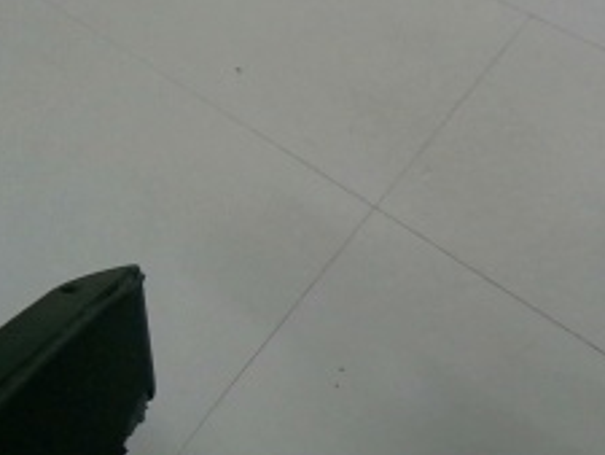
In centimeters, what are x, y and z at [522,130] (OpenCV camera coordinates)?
(7.3, -3.2, 18.7)

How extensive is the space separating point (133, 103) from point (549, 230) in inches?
6.09

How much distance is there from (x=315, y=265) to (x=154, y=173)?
0.069 m

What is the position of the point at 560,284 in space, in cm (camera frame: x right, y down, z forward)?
(7.6, 1.6, 16.3)

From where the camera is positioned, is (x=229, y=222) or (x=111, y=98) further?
(x=111, y=98)

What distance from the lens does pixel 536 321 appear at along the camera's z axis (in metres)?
0.160

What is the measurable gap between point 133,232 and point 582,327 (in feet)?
0.477

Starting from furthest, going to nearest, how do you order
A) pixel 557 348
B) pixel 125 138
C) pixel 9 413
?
pixel 125 138 > pixel 557 348 > pixel 9 413

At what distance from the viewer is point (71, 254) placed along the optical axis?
0.205 m

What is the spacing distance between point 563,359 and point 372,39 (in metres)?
0.131

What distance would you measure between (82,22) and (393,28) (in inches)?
4.96

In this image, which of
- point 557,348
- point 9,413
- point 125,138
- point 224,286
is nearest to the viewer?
point 9,413

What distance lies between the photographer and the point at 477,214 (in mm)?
179

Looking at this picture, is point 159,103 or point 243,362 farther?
point 159,103

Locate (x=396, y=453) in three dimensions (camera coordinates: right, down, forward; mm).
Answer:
(26, 62, 155)

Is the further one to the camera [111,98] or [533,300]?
[111,98]

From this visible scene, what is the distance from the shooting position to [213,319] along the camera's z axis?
184 millimetres

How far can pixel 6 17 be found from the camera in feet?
0.856

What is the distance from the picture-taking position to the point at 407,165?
0.191 meters

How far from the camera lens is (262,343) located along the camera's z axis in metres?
0.177

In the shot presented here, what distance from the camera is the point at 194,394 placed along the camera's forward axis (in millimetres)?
175

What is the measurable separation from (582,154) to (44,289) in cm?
17.9

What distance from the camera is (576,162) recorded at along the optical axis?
178mm
